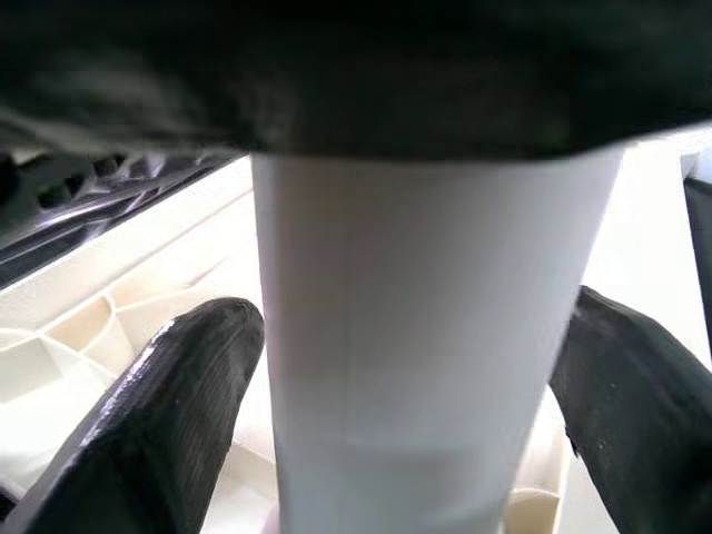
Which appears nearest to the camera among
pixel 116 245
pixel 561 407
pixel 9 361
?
pixel 561 407

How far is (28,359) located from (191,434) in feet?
0.609

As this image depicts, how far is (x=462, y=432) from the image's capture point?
2.67 inches

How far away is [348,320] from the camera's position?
0.199ft

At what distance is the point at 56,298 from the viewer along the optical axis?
0.236m

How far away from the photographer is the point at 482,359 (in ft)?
0.205

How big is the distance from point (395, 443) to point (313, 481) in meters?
0.021

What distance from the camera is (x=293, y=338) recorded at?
6.8 centimetres

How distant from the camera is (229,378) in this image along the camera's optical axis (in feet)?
0.258

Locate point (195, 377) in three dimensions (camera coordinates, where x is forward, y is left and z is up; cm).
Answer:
(6.7, 2.4, -1.8)

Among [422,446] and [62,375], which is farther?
[62,375]

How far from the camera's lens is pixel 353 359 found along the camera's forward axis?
63mm

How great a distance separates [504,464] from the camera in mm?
78

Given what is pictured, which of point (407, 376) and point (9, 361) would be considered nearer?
point (407, 376)

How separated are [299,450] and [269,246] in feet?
0.123

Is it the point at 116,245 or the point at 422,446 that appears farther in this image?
the point at 116,245

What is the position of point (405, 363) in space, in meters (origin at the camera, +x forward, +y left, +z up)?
(0.062, -0.007, -0.014)

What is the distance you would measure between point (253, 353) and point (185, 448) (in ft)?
0.091

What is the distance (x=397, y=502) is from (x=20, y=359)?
20.2cm

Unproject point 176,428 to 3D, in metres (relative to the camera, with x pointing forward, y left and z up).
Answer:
(0.062, 0.025, -0.023)

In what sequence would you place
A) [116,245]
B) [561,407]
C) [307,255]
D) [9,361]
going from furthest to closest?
[116,245] > [9,361] > [561,407] > [307,255]

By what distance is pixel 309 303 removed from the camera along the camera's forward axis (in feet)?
0.205

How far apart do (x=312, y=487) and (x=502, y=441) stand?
1.37 inches
